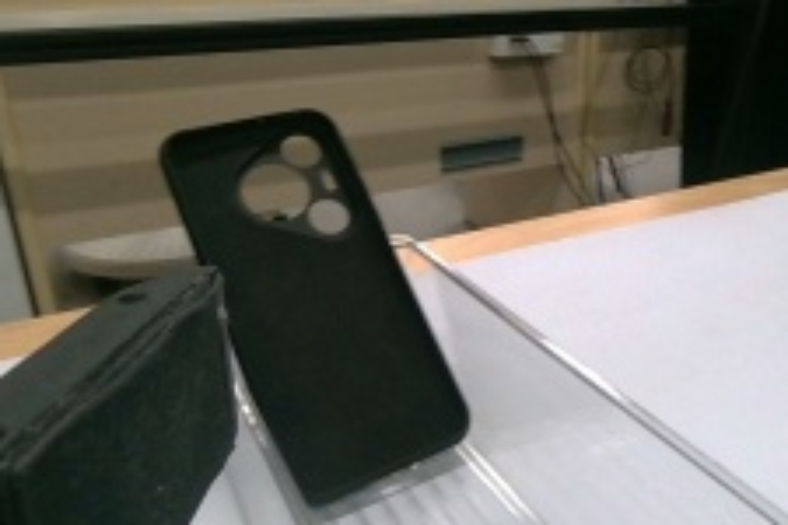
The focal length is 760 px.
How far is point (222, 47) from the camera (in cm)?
106.3
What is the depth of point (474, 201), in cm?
232.6
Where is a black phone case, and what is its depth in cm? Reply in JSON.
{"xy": [362, 404], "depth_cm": 30.5}
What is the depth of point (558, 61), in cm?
176.1
